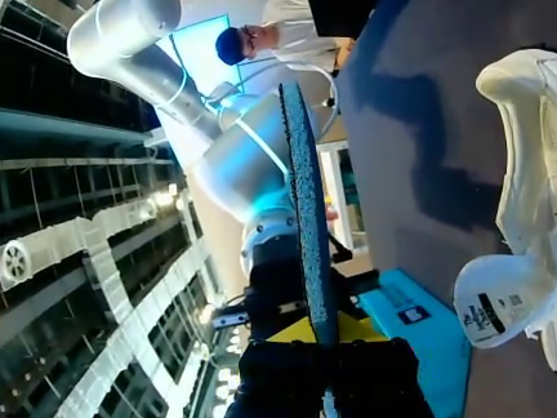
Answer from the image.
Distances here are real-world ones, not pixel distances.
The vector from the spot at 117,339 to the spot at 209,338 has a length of 301 centimeters.
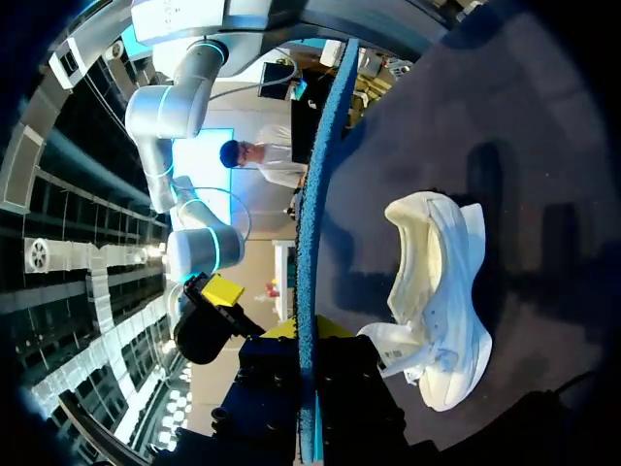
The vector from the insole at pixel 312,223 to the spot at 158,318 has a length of 663 centimeters.
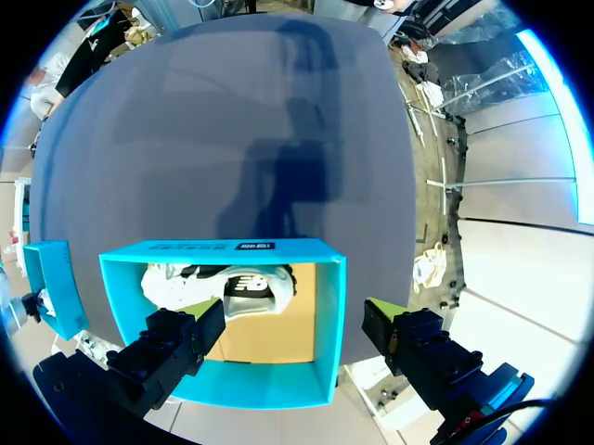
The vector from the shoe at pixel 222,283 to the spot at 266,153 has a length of 24 centimeters.
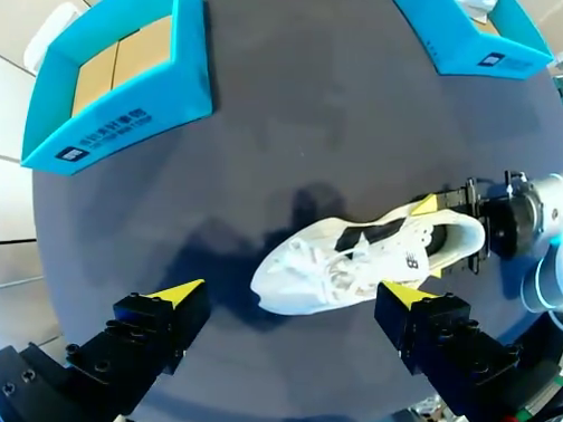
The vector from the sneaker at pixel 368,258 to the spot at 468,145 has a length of 30 centimeters.
